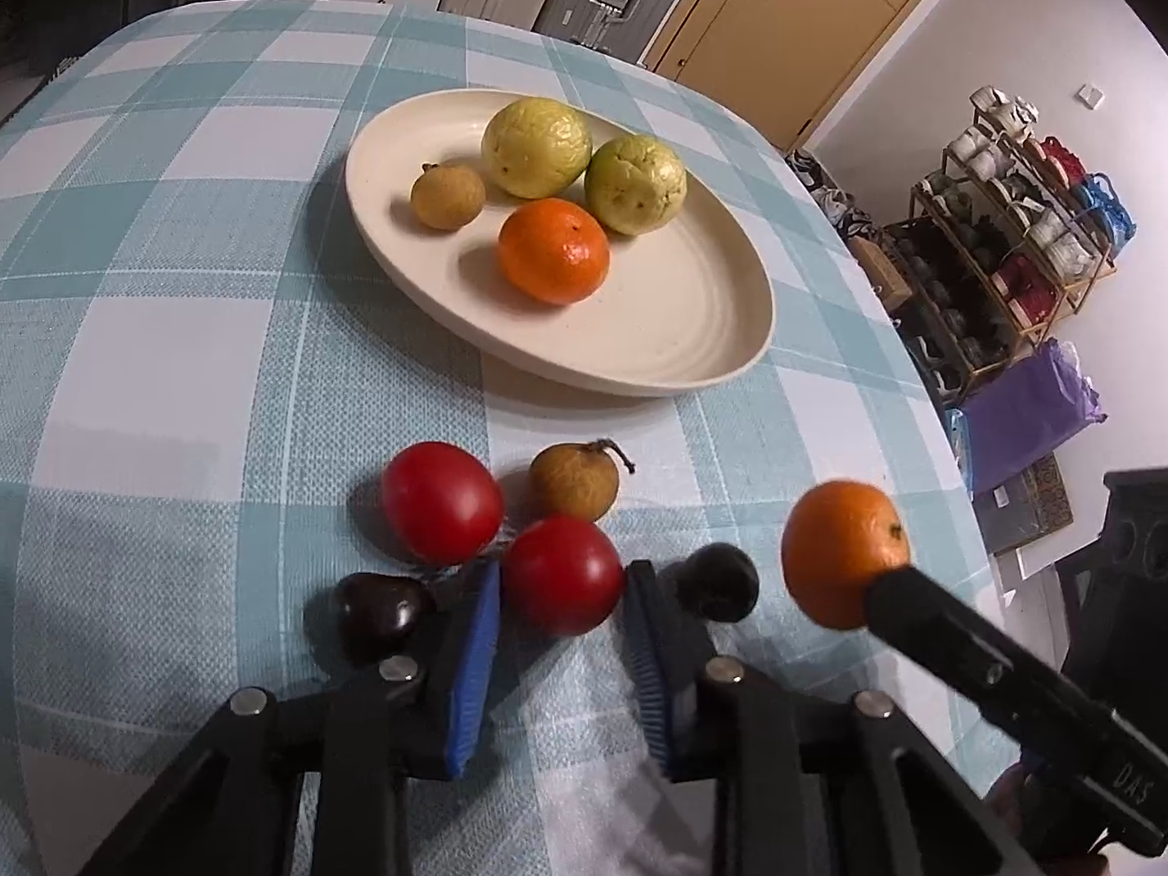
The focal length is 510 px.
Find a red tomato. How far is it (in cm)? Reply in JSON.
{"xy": [441, 497], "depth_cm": 13.3}
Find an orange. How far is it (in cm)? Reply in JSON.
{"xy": [827, 571], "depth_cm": 12.4}
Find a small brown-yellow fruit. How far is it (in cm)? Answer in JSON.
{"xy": [445, 194], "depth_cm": 19.5}
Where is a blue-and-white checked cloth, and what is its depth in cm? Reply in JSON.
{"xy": [173, 360], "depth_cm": 14.2}
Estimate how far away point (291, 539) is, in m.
0.14
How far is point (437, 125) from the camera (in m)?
0.24
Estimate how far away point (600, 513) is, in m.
0.16
